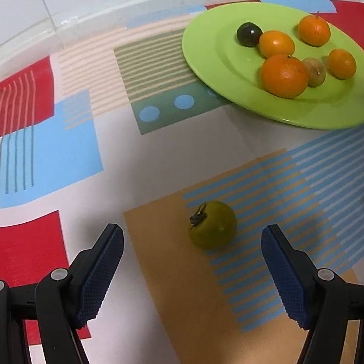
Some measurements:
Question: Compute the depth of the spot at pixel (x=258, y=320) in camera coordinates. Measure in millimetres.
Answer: 118 millimetres

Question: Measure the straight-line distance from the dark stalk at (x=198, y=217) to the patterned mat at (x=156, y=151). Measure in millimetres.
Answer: 67 millimetres

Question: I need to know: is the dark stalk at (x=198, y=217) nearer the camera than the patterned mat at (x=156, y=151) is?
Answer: yes

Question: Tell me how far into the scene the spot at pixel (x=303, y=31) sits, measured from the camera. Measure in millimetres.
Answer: 198 millimetres

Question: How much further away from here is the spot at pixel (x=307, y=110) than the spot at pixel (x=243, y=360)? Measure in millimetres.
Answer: 51 millimetres

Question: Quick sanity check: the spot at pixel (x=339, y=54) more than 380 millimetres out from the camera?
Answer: no

